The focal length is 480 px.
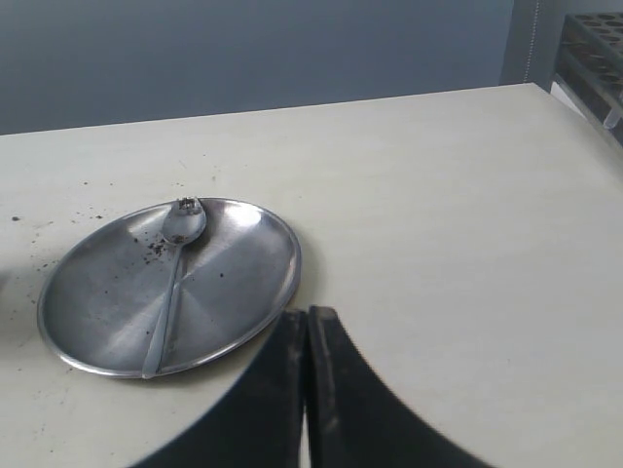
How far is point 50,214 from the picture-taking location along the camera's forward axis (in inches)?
19.84

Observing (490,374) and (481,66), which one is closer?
(490,374)

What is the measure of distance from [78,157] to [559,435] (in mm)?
578

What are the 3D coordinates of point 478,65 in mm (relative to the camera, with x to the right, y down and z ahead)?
(305, -270, 876)

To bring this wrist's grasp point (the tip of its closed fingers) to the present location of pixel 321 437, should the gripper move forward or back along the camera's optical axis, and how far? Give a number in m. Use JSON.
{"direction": "back", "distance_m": 0.053}

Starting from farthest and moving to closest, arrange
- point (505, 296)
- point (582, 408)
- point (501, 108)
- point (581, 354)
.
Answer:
point (501, 108) > point (505, 296) > point (581, 354) > point (582, 408)

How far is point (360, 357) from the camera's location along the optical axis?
92mm

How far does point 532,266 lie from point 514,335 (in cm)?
7.8

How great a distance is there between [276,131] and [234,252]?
0.247 metres

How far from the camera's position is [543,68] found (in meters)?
0.867

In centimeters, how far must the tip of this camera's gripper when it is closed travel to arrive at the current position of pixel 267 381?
3.9

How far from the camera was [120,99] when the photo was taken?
836mm

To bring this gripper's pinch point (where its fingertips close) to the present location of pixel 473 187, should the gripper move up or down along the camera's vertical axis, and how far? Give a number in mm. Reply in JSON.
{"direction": "up", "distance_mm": 59}

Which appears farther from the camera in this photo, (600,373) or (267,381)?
(600,373)

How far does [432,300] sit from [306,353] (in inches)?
11.47

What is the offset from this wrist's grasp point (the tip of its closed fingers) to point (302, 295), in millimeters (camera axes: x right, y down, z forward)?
(-6, 32, 260)

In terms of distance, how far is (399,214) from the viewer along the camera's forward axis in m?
0.457

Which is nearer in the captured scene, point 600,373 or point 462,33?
point 600,373

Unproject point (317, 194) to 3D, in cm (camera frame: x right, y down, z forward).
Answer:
(0.8, -2.1, 49.7)

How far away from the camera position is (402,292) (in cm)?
37.6

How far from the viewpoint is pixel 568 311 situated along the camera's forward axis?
0.348m

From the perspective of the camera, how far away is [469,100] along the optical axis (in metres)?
0.655

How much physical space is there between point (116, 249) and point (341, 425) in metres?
0.403

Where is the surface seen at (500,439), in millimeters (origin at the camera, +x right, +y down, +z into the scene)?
(109, 128, 277)

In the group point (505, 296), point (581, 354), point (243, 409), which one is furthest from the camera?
point (505, 296)

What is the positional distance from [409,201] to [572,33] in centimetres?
33.2

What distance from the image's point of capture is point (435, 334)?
1.114 feet
